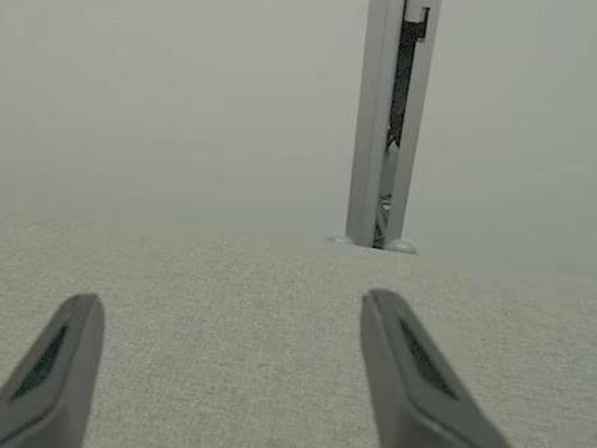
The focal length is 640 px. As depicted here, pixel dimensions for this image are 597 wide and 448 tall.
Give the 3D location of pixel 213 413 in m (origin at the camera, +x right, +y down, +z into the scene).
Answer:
(-0.038, 0.085, 0.282)

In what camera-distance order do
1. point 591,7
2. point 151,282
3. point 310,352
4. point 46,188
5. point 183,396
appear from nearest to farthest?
point 183,396 → point 310,352 → point 151,282 → point 591,7 → point 46,188

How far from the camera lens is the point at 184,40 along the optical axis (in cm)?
73.5

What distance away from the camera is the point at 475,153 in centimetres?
74.2

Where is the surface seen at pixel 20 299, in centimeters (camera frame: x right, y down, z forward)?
(-16.3, 4.3, 35.8)

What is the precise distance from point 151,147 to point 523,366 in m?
0.565

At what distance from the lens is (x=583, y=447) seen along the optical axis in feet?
0.955

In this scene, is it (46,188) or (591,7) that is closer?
(591,7)

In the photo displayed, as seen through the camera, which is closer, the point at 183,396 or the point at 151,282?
the point at 183,396

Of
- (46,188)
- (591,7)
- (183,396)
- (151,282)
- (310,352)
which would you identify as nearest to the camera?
(183,396)

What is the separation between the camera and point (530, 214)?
2.482 ft

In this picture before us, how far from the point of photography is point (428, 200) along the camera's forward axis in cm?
77.3

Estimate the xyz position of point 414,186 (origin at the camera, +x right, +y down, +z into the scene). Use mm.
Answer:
(132, -44, 769)

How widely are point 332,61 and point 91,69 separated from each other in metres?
0.291

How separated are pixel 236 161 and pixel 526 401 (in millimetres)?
524

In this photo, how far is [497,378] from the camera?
1.087ft

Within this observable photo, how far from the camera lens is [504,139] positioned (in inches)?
28.74

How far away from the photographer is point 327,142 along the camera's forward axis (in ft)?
2.477

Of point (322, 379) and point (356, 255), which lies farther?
point (356, 255)

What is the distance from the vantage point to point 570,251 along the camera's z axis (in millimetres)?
763

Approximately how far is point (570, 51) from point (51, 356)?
697mm

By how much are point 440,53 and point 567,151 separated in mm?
171

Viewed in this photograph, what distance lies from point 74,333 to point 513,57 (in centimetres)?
68.2
